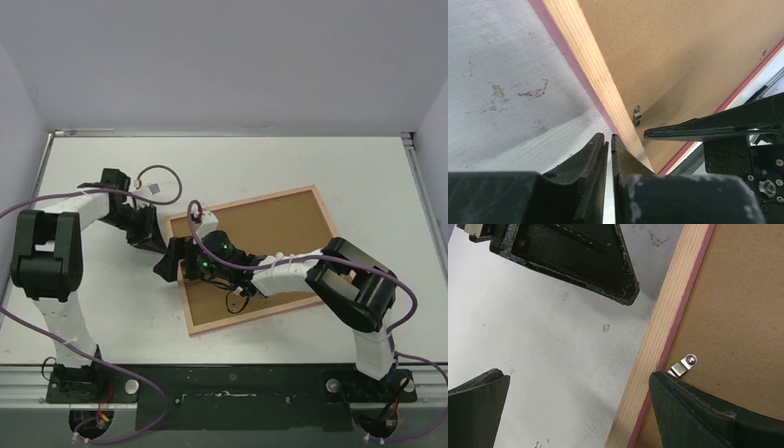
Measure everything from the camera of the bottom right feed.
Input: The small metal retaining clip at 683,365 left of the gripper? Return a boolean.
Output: false
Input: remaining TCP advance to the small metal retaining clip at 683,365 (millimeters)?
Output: 9 mm
